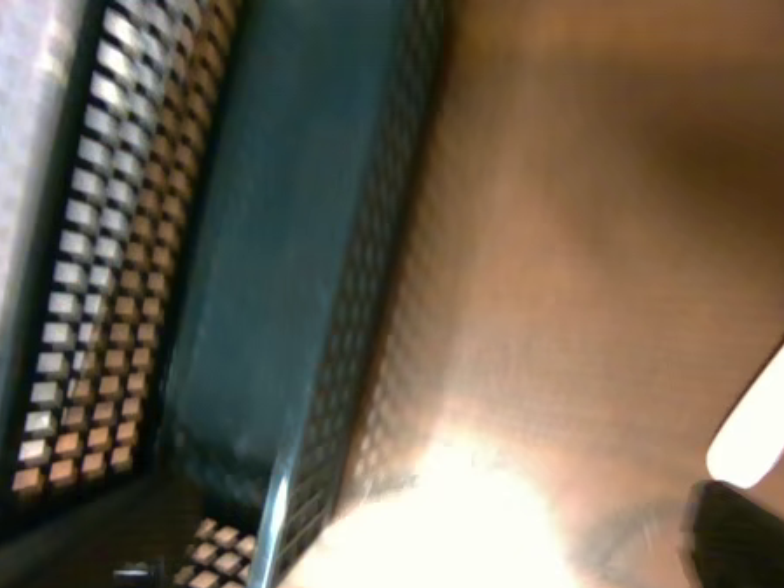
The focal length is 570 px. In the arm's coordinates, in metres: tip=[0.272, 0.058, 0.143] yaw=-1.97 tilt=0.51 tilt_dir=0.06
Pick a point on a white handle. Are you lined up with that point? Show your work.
White handle: pixel (767, 416)
Spot straight below the gripper: (527, 401)
Error right in the picture ≈ 0.095 m
Error up in the picture ≈ -0.002 m
Picture right, in the arm's axes = (cos(yaw), sin(yaw)) = (cos(-1.97), sin(-1.97)) = (-0.389, -0.921)
Picture up, in the arm's axes = (-sin(yaw), cos(yaw)) = (0.921, -0.389)
Move = error right × picture right + error up × picture up = 0.095 × (-0.389, -0.921) + (-0.002) × (0.921, -0.389) = (-0.039, -0.087) m
Target = tip + move = (0.272, 0.058) + (-0.039, -0.087) = (0.233, -0.029) m
Distance to move = √((-0.039)² + (-0.087)²) = 0.095 m
Lined up (within 0.02 m)? 0.095 ≥ 0.02, so no
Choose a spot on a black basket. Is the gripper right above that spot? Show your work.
Black basket: pixel (185, 346)
Spot straight below the gripper: (527, 401)
Error right in the picture ≈ -0.171 m
Error up in the picture ≈ 0.023 m
Picture right, in the arm's axes = (cos(yaw), sin(yaw)) = (cos(-1.97), sin(-1.97)) = (-0.389, -0.921)
Picture up, in the arm's axes = (-sin(yaw), cos(yaw)) = (0.921, -0.389)
Move = error right × picture right + error up × picture up = -0.171 × (-0.389, -0.921) + 0.023 × (0.921, -0.389) = (0.088, 0.149) m
Target = tip + move = (0.272, 0.058) + (0.088, 0.149) = (0.360, 0.207) m
Distance to move = √(0.088² + 0.149²) = 0.173 m
Lined up (within 0.02 m)? 0.173 ≥ 0.02, so no
